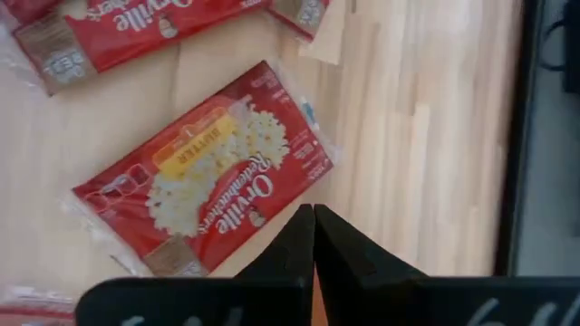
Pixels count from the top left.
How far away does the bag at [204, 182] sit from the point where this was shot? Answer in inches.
8.2 inches.
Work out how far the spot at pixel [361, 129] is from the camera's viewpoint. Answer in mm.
276 millimeters.
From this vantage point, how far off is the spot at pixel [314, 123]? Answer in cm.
25.6 centimeters.
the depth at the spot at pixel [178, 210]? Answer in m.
0.202 meters.
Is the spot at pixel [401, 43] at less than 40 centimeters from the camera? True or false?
True.
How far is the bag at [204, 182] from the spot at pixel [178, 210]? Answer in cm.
2.6 centimeters.
